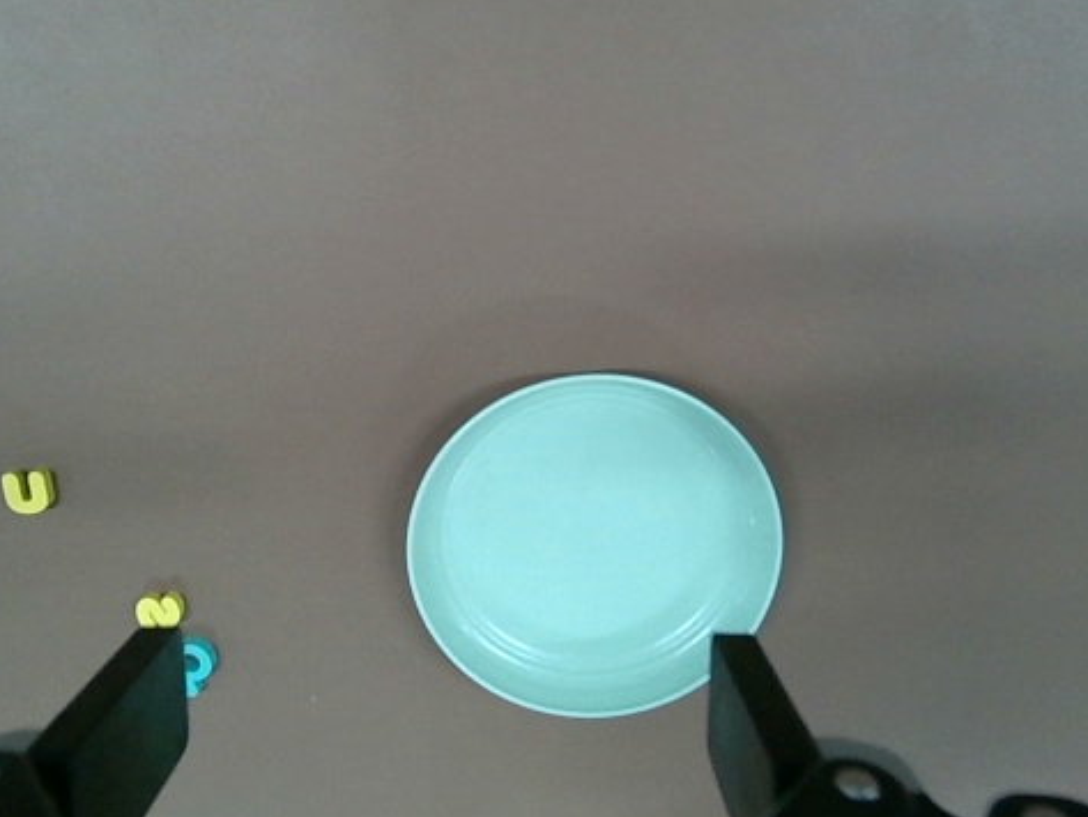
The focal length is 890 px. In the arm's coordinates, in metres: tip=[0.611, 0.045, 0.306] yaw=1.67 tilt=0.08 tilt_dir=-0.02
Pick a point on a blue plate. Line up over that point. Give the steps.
Blue plate: at (592, 530)
Going straight down, the gripper lands at: (493, 324)
Gap right in the picture ~ 0.053 m
Gap up in the picture ~ -0.116 m
Picture right, in the arm's axes = (cos(yaw), sin(yaw)) = (cos(1.67), sin(1.67)) = (-0.099, 0.995)
Picture up, in the arm's axes = (-sin(yaw), cos(yaw)) = (-0.995, -0.099)
Move = gap right * picture right + gap up * picture up = 0.053 * (-0.099, 0.995) + (-0.116) * (-0.995, -0.099) = (0.110, 0.064) m
Goal = tip + move = (0.611, 0.045) + (0.110, 0.064) = (0.721, 0.109) m
Distance to move = sqrt(0.110**2 + 0.064**2) = 0.127 m
Lined up before moving (within 0.02 m)? 0.127 >= 0.02, so no
